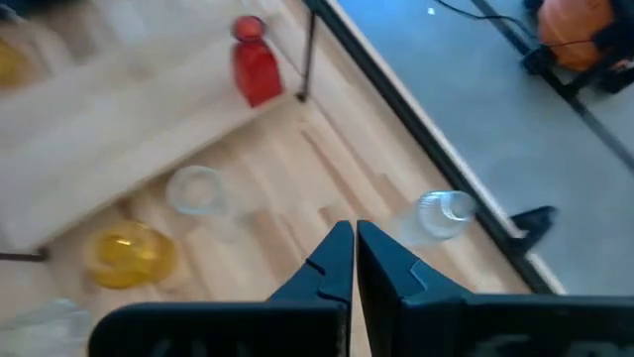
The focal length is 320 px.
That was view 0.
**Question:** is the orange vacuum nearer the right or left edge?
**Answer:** right

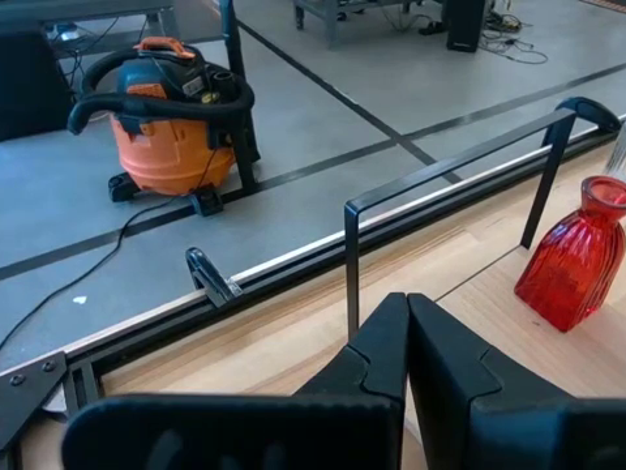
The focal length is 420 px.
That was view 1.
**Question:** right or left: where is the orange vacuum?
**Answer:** left

